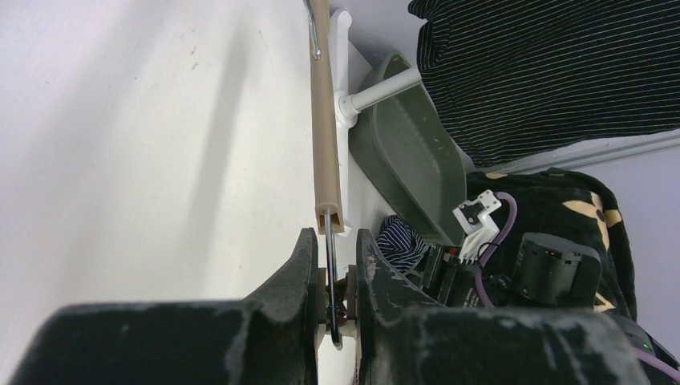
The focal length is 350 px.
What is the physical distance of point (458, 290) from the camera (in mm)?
371

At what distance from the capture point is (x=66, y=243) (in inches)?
9.04

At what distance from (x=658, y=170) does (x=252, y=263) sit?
0.88 metres

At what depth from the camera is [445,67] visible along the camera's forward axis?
0.35 meters

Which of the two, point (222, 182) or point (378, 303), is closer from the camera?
point (378, 303)

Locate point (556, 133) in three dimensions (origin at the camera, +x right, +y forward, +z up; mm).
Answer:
(195, 318, 56)

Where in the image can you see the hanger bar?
[325,120]

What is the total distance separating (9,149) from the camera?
0.22m

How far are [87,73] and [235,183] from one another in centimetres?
14.8

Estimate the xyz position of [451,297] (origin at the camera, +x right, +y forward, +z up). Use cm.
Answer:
(11.4, 37.0, -11.1)

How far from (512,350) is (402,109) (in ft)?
2.28

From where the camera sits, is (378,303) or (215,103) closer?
(378,303)

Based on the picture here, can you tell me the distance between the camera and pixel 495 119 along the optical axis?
1.115 feet

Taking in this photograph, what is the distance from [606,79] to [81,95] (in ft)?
1.35

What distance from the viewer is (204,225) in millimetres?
312

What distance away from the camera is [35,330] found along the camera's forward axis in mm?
209

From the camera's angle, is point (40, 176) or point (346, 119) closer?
point (40, 176)

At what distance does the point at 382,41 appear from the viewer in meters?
0.61
